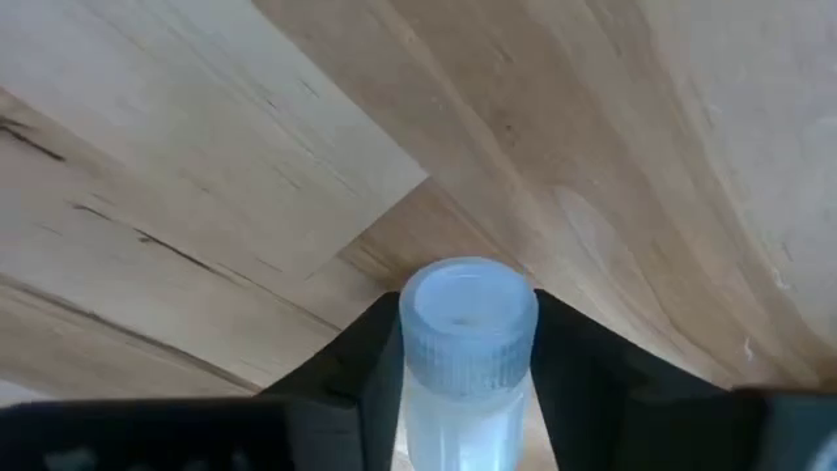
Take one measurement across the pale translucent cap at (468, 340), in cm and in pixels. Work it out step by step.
Actual size ≈ 3.2 cm
Opposite edges: (468, 258), (468, 398)
Size in the image = 398 - 258 = 140 px
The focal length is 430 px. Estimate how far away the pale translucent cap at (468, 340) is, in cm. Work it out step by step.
Distance from the camera = focal length * actual size / size in the image = 430 * 3.2 / 140 = 9.8 cm
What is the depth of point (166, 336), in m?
0.117
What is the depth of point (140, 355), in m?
0.121
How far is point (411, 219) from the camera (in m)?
0.102
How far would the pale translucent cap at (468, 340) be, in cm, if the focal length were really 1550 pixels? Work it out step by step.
Distance from the camera = focal length * actual size / size in the image = 1550 * 3.2 / 140 = 35.4 cm
